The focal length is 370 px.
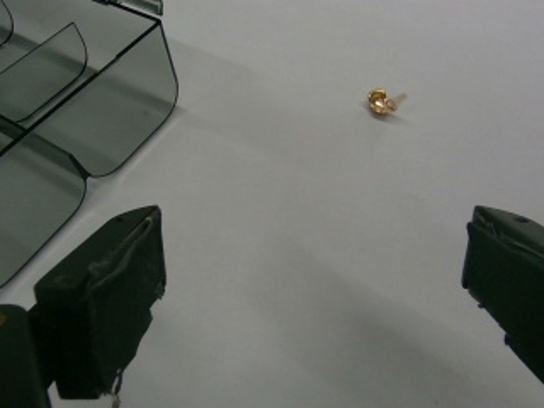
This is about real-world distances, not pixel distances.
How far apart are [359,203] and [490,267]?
0.073 meters

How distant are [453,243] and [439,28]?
0.450ft

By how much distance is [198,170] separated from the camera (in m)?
0.162

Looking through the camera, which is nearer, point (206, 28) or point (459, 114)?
point (459, 114)

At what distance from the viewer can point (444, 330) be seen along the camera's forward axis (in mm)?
125

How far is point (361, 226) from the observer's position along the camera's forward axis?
14.6 centimetres

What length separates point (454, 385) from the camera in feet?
0.384

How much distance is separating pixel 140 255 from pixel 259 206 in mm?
80

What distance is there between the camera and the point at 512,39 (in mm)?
201

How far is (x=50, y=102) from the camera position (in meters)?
0.186

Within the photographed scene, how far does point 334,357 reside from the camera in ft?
0.402

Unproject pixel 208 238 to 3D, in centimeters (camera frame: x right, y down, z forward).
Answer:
(-2.5, 1.4, 14.6)

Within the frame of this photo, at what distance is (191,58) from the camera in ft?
0.657

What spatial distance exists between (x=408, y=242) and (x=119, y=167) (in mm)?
126

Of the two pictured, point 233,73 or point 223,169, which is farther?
point 233,73

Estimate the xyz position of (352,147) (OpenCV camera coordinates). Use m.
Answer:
(0.037, -0.026, 0.166)

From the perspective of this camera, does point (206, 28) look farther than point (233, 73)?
Yes
